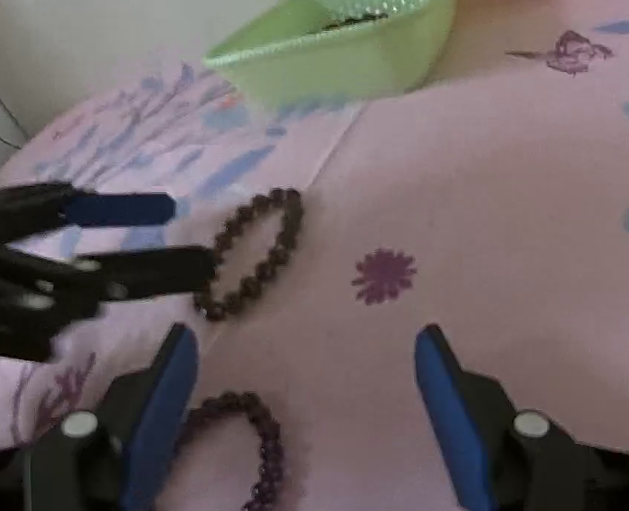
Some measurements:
Question: How far is point (4, 256) from point (400, 25)? I need it in inches. Digits only.
Answer: 8.8

Question: How far away from the viewer does point (400, 25) sit? I need it in inches. Digits only.
Answer: 9.0

Question: Quick check: how far is point (69, 68) from point (328, 247)? I need it in inches. Digits only.
Answer: 24.2

Question: does point (328, 247) exceed 10 inches in distance from the camera
Answer: no

Question: Who's closer to the camera, point (4, 256) or point (69, 68)?
Answer: point (4, 256)

Question: Find the distance between point (187, 71) and the camera. I need it in inches. Digits only.
Answer: 20.0

